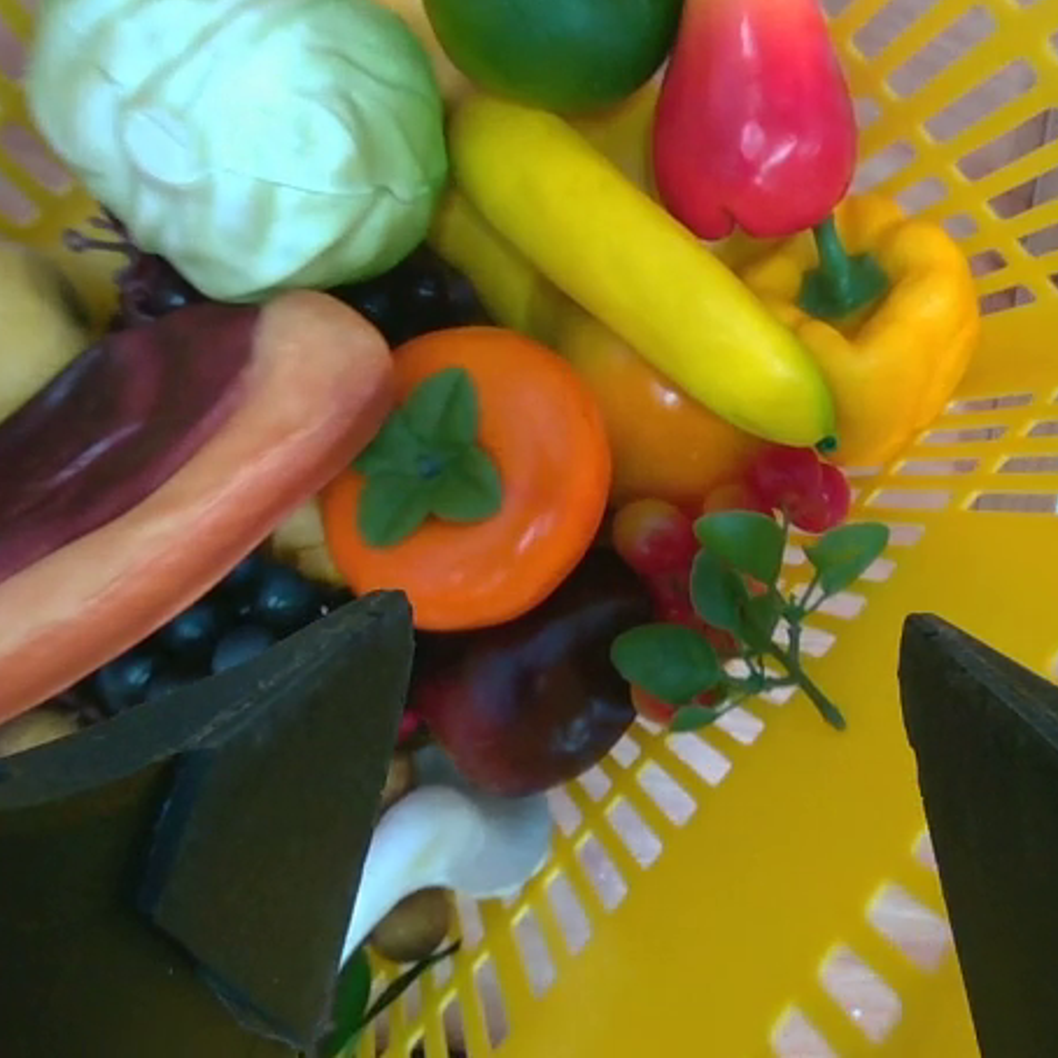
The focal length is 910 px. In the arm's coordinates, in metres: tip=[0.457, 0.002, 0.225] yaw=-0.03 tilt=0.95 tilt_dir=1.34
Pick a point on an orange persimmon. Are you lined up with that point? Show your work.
Orange persimmon: at (478, 555)
Going straight down, the gripper lands at: (550, 590)
Gap right in the picture ~ -0.020 m
Gap up in the picture ~ 0.008 m
Picture right, in the arm's axes = (cos(yaw), sin(yaw)) = (cos(-0.03), sin(-0.03)) = (1.000, -0.030)
Picture up, in the arm's axes = (-sin(yaw), cos(yaw)) = (0.030, 1.000)
Move = gap right * picture right + gap up * picture up = -0.020 * (1.000, -0.030) + 0.008 * (0.030, 1.000) = (-0.020, 0.009) m
Goal = tip + move = (0.457, 0.002) + (-0.020, 0.009) = (0.437, 0.011) m
Length of the move = sqrt((-0.020)**2 + 0.009**2) = 0.022 m
Lined up (within 0.02 m)? 0.022 >= 0.02, so no
